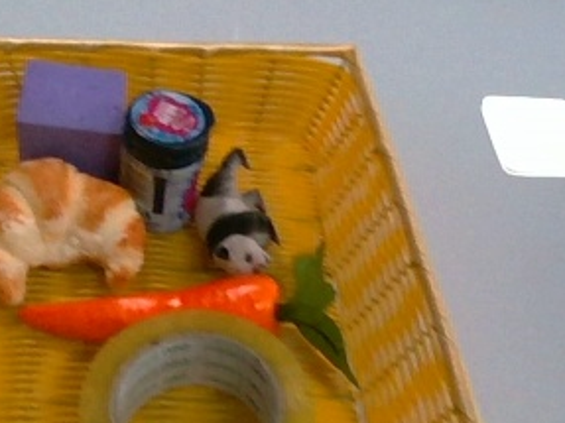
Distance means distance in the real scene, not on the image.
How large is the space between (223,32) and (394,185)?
0.855 feet

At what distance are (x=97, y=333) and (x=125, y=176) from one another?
3.74 inches

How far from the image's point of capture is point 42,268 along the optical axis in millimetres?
458

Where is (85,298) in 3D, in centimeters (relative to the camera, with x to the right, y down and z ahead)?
(-11.3, 5.0, 45.2)

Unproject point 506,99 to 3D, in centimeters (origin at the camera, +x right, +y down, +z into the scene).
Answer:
(18.5, -9.1, 65.8)

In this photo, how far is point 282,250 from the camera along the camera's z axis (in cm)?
49.1

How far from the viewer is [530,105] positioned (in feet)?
2.151

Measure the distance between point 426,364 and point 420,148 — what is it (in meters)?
0.234

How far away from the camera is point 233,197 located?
477 mm

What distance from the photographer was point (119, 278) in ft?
1.452

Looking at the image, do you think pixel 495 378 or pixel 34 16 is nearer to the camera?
pixel 495 378

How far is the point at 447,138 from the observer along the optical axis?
0.609 m

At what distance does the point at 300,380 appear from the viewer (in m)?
0.376

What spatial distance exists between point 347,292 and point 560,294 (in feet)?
0.498

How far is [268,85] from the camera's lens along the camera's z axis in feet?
1.777

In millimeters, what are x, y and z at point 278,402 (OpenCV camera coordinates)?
(-2, 91, 369)

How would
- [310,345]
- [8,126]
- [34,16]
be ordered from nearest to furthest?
[310,345]
[8,126]
[34,16]

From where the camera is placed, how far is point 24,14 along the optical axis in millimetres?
641

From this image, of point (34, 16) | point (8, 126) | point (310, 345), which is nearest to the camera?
point (310, 345)

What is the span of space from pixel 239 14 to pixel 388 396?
1.264 ft

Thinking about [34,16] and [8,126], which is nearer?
[8,126]

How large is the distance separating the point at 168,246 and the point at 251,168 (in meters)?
0.086
